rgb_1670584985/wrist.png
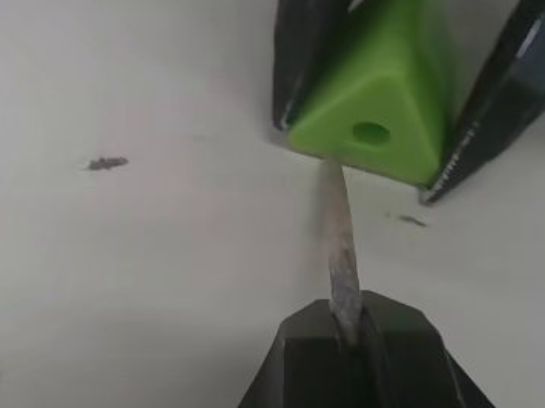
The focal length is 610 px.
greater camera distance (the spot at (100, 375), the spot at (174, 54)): The spot at (174, 54).
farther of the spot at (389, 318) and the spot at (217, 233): The spot at (217, 233).
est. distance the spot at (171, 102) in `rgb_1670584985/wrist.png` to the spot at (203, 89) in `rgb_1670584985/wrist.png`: 0.7cm.
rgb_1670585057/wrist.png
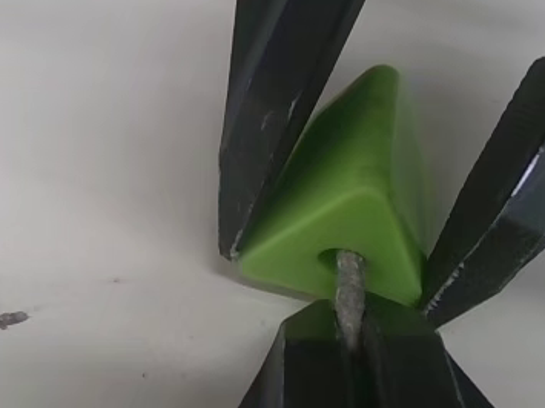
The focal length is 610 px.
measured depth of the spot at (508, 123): 9.5cm.
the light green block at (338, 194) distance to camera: 8.8cm.
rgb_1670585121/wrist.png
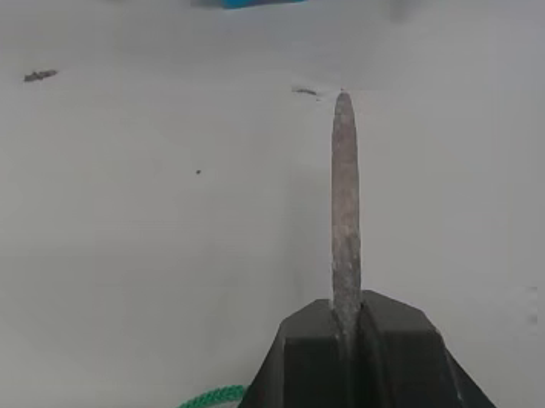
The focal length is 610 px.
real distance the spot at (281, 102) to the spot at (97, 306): 6.2cm.
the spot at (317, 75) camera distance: 14.7cm.
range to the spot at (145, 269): 11.9cm.
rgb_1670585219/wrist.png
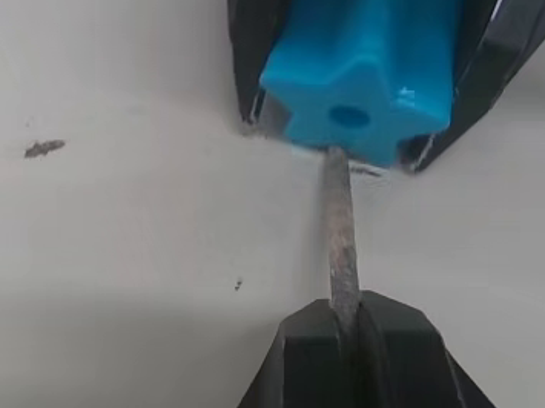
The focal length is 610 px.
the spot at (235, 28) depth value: 10.1cm.
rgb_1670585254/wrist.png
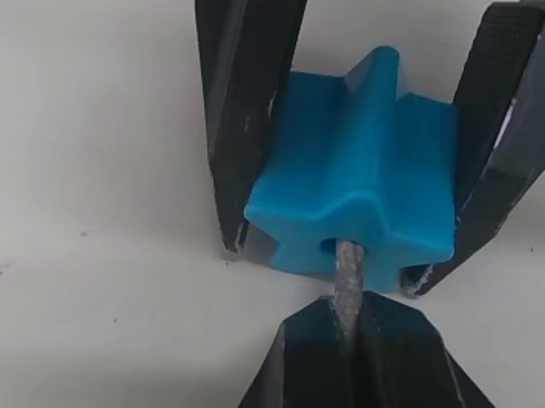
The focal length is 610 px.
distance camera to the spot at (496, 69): 9.0cm.
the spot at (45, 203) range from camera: 10.9cm.
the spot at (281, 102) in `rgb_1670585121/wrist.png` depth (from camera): 14.2cm.
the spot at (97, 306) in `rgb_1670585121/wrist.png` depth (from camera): 11.4cm.
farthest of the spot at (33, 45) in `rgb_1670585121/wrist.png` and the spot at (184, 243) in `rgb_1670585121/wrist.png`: The spot at (33, 45) in `rgb_1670585121/wrist.png`.
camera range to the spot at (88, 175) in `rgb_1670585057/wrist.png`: 11.0cm.
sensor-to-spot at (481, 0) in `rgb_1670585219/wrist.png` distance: 9.9cm.
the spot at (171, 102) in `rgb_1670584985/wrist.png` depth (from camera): 13.0cm.
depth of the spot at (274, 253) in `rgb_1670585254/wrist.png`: 10.7cm.
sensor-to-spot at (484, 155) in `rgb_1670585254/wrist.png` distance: 8.8cm.
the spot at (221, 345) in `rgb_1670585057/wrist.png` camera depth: 9.7cm.
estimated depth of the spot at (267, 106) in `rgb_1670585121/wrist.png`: 14.1cm.
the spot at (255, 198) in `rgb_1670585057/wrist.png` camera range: 9.1cm.
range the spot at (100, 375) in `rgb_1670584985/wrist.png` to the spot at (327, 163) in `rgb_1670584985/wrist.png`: 5.9cm.
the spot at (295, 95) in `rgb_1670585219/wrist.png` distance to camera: 10.3cm.
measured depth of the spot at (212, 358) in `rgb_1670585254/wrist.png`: 9.8cm.
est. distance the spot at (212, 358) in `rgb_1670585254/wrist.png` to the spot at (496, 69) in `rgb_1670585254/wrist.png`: 6.3cm.
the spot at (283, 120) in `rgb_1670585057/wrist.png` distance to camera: 8.5cm.
